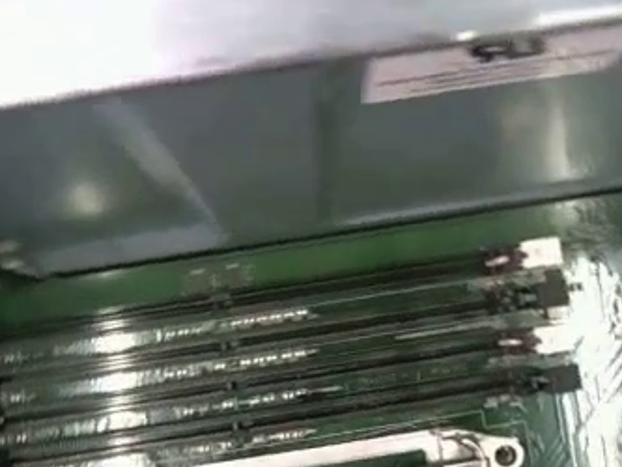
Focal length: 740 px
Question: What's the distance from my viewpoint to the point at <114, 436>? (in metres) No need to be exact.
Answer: 0.18 metres

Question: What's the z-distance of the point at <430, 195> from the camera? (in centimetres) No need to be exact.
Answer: 16 centimetres

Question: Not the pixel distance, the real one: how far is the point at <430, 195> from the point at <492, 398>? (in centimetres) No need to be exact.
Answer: 6 centimetres

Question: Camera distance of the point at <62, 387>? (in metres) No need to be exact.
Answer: 0.19 metres

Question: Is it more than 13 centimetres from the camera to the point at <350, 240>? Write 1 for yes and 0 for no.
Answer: 1

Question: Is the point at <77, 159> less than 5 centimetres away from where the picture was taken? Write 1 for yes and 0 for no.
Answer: 0

